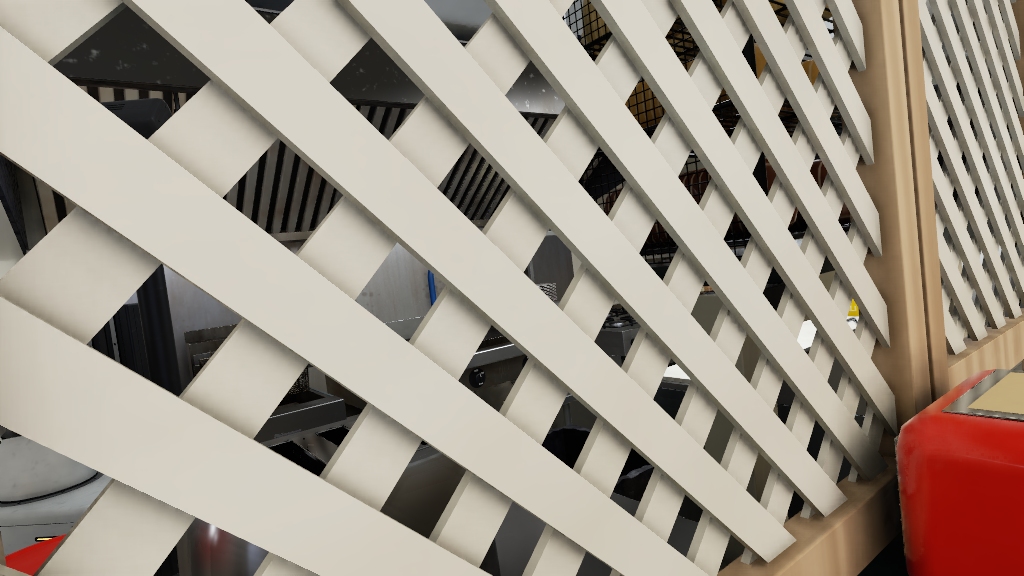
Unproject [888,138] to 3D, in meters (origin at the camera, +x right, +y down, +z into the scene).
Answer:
(0.324, -0.129, 0.480)

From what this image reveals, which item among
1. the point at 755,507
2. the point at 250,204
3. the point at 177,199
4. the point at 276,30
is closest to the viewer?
the point at 177,199

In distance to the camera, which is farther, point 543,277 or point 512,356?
point 543,277

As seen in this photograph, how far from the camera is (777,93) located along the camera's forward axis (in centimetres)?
41.1

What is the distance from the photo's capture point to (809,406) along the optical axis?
415mm

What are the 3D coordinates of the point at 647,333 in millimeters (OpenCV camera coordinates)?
(77, 26, 317)

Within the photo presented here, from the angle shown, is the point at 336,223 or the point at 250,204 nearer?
the point at 336,223

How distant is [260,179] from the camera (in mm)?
2292

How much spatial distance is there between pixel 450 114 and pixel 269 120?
0.246 feet

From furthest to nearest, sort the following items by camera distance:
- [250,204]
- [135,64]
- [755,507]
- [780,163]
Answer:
[250,204]
[135,64]
[780,163]
[755,507]

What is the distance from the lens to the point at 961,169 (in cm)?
63.4

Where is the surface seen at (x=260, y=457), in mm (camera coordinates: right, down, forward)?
(-84, 57, 187)

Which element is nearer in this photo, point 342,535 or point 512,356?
point 342,535

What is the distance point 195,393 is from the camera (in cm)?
18.3

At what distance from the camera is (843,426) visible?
441mm

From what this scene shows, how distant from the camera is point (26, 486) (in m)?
0.955

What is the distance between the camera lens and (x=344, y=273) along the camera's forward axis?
0.702 ft

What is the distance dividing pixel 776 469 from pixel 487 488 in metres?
0.242

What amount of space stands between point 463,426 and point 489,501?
0.042 meters

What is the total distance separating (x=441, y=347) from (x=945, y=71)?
680 mm

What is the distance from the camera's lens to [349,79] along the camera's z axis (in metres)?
1.750

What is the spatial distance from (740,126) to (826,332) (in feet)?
0.571

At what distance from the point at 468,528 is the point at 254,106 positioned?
0.616 ft
